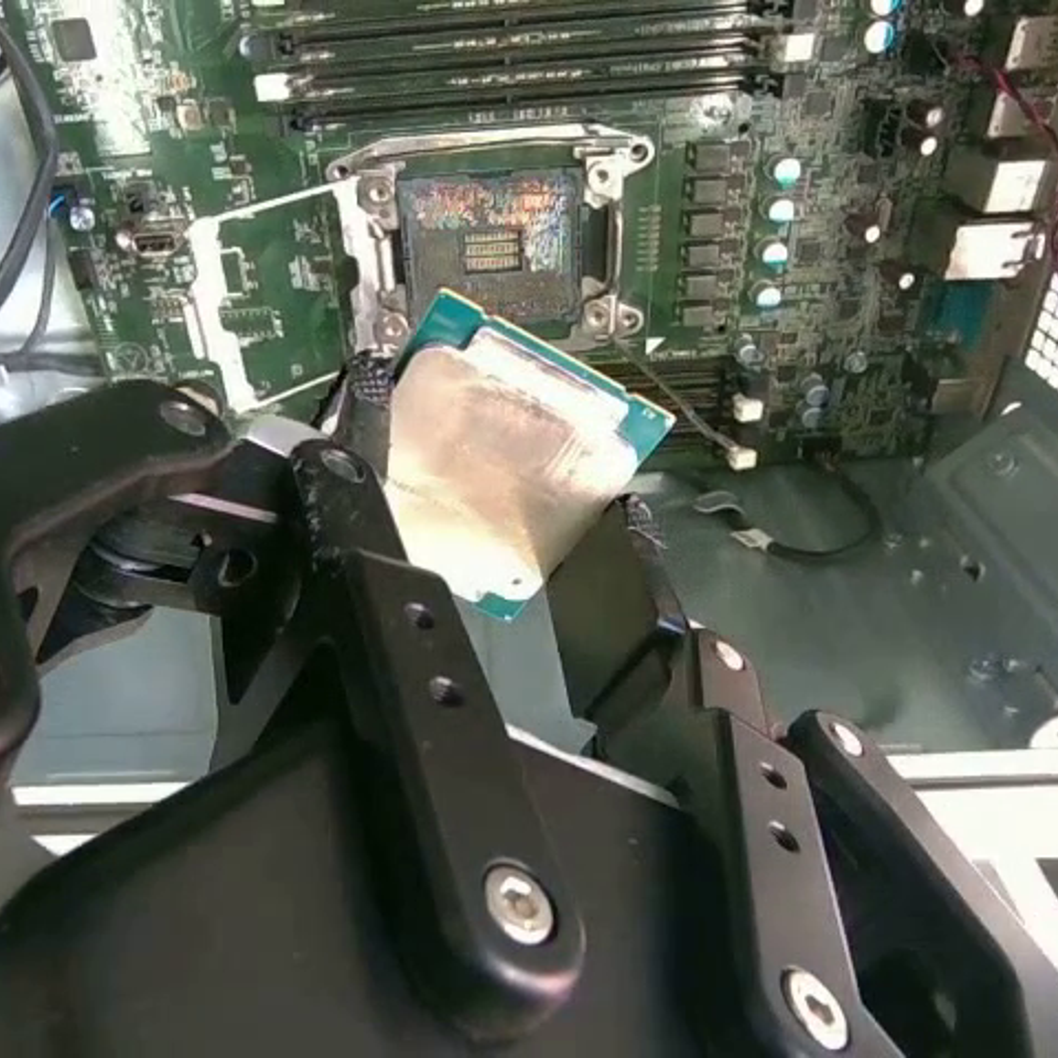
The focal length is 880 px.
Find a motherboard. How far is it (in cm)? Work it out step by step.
Position in the image: (759, 208)
Edge pixels: (69, 232), (1043, 232)
Size in pixels = 1043 - 69 = 974 px
Real size ≈ 30.3 cm
Distance = focal length × real size / size in pixels = 880 × 30.3 / 974 = 27.4 cm
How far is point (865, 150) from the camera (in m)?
0.267
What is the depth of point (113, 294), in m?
0.303
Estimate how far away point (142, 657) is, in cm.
27.9
